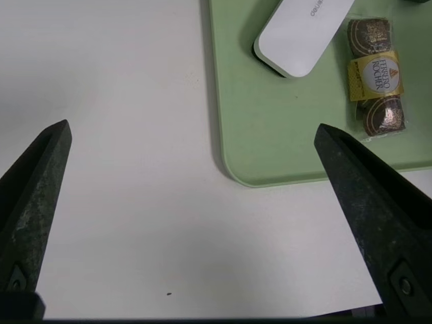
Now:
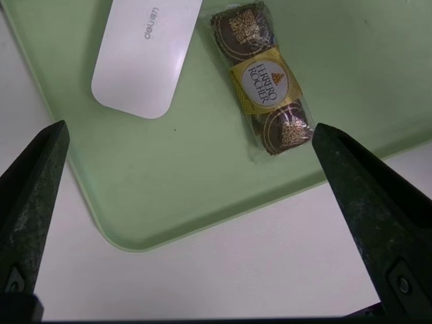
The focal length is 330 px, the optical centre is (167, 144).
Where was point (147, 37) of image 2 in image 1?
[312, 14]
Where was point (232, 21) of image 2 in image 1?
[368, 24]
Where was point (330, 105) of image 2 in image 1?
[408, 114]
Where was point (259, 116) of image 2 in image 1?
[367, 102]
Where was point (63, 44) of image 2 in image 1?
[234, 5]
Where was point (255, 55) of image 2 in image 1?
[380, 53]
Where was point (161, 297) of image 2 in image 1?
[248, 238]
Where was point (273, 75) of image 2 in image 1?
[391, 70]
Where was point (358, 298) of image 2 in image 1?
hidden
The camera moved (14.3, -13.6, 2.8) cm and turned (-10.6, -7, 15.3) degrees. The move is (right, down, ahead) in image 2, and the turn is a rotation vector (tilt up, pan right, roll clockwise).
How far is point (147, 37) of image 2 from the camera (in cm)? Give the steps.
Same point in image 1: (312, 14)
Lens distortion: small
With the camera's turn undone = (312, 14) rotated by (10.6, 7, -15.3) degrees = (326, -121)
Parallax in x = 326 - 147 = 179 px
Pixels from centre = 326 - 167 = 159 px
Depth = (focal length · move right - pixels from centre · move ahead) / parallax = (330 · 14.3 - 159 · 2.8) / 179 = (4719 - 445.2) / 179 = 4273.8 / 179 = 23.9 cm
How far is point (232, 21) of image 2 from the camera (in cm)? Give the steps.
Same point in image 1: (368, 24)
Lens distortion: small
With the camera's turn undone = (368, 24) rotated by (10.6, 7, -15.3) degrees = (398, -133)
Parallax in x = 398 - 232 = 166 px
Pixels from centre = 398 - 167 = 231 px
Depth = (focal length · move right - pixels from centre · move ahead) / parallax = (330 · 14.3 - 231 · 2.8) / 166 = (4719 - 646.8) / 166 = 4072.2 / 166 = 24.5 cm
